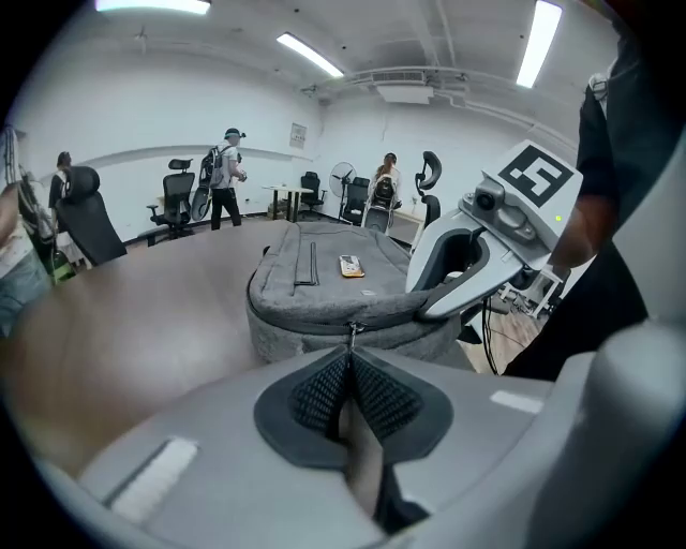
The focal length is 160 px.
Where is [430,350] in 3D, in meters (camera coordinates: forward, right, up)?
(0.142, 0.085, -0.082)

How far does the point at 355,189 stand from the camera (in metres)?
2.886

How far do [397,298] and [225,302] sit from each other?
0.931ft

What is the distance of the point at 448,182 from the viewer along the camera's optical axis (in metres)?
2.315

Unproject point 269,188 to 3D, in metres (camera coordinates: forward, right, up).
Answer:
(2.437, -1.286, 1.373)

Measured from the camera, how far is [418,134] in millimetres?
2293

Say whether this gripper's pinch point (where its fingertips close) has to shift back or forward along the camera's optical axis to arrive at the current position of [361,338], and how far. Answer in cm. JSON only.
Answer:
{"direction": "forward", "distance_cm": 2.4}

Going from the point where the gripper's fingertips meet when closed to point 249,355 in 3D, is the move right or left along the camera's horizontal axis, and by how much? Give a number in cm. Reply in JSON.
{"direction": "left", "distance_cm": 13.5}

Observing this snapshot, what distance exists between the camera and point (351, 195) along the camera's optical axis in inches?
115.49

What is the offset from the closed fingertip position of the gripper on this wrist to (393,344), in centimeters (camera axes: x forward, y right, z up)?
(2.0, 3.4, -1.3)

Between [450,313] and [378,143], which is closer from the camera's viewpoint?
[450,313]

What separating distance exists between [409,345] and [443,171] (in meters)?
3.234

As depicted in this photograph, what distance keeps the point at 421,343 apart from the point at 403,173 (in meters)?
3.321

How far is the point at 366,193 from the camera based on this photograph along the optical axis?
2870mm

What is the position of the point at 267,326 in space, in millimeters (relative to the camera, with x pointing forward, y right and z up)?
(136, -72, -53)

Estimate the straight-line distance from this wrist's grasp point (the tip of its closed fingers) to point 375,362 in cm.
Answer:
3.1

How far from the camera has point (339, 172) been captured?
3196 mm

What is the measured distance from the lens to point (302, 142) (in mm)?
3113

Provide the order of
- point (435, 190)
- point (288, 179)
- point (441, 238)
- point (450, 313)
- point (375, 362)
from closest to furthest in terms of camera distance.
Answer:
point (375, 362) → point (450, 313) → point (441, 238) → point (435, 190) → point (288, 179)

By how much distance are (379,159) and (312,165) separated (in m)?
1.811

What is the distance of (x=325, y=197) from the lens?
3.818 meters

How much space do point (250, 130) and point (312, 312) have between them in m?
3.689

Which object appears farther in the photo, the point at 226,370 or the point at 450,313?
the point at 226,370

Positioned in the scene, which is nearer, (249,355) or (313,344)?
(313,344)

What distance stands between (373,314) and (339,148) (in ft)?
13.624

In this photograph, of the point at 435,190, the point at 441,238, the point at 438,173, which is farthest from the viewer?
the point at 435,190

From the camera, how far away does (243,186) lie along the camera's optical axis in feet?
8.740
